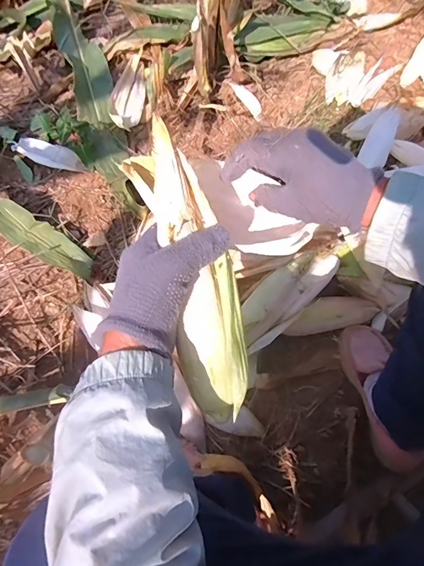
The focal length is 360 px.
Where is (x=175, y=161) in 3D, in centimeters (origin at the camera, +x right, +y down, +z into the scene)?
(-2.9, -9.5, 28.3)

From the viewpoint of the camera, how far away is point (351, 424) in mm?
602

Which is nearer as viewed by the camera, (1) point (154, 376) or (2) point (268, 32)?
(1) point (154, 376)

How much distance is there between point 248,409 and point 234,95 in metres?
0.74

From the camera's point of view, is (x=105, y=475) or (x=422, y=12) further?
(x=422, y=12)

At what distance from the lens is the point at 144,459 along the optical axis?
20.2cm

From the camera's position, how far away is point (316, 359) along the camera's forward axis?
0.68 metres

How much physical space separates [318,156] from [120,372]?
0.721 ft

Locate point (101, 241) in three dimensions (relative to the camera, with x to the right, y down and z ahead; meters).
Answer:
(-0.226, -0.084, 0.737)

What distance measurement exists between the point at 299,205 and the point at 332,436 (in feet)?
1.54

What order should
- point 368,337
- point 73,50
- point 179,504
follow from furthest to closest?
point 73,50
point 368,337
point 179,504

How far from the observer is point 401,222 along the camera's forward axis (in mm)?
273

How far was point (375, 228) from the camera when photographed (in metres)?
0.28

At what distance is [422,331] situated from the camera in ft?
1.40

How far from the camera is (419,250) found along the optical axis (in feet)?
0.90

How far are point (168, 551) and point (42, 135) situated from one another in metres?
0.88

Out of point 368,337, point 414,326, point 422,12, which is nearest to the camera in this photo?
point 414,326

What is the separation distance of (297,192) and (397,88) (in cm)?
80.7

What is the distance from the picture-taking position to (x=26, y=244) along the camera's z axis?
74.0cm

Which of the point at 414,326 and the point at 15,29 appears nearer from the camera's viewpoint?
the point at 414,326

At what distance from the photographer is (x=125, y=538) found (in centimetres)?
19.0

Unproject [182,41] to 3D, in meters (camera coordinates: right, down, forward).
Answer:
(-0.074, -0.607, 0.909)

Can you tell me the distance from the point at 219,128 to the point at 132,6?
1.261ft
